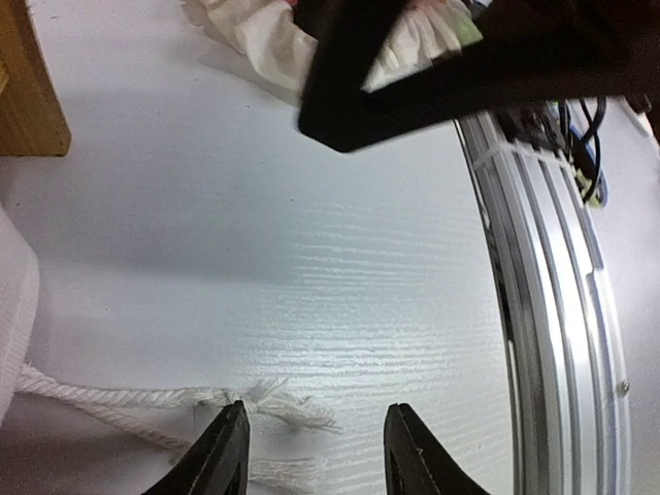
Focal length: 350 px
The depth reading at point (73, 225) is 117 millimetres.
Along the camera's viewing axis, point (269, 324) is 129 millimetres out.
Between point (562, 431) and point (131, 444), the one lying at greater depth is point (562, 431).
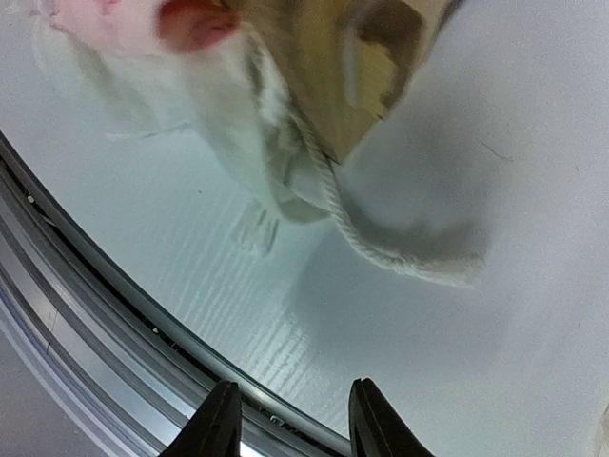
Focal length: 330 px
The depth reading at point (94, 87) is 164 millimetres.
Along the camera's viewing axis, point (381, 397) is 79 millimetres out.
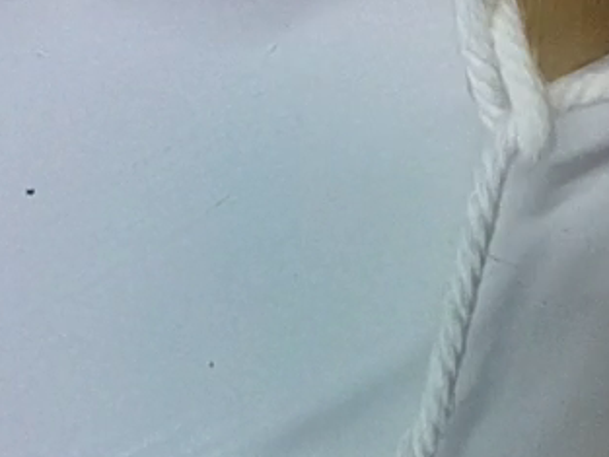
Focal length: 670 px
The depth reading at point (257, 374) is 127 millimetres.
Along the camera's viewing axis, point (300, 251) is 139 millimetres out.
